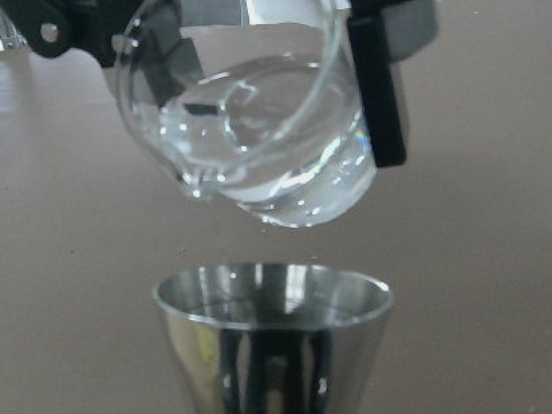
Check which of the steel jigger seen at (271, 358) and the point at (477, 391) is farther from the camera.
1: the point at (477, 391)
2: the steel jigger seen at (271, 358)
1

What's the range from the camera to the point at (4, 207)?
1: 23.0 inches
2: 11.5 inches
1

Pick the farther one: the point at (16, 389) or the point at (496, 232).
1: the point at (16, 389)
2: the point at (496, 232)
2

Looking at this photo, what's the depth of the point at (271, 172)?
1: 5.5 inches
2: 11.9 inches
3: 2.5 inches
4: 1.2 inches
1

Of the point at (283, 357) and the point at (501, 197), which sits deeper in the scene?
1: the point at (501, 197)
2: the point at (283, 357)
1

